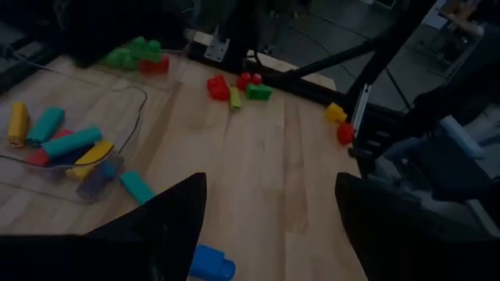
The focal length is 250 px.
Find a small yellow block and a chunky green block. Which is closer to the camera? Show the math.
Small yellow block: pixel (336, 114), depth ~ 70.8 cm
Chunky green block: pixel (49, 121), depth ~ 40.1 cm
Compare the depths: 40.1 < 70.8
Answer: chunky green block
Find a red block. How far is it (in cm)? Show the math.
Location: (217, 88)
Edge pixels: (213, 78), (223, 100)
Size in the image = sqrt((223 - 213)**2 + (100 - 78)**2) = 24 px
Real size ~ 6.2 cm
Distance from the camera = focal length * real size / size in the image = 250 * 6.2 / 24 = 64.6 cm
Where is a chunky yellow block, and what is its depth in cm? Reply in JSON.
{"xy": [18, 123], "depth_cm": 37.5}
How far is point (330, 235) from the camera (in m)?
0.454
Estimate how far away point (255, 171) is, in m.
0.498
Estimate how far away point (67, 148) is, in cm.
36.9
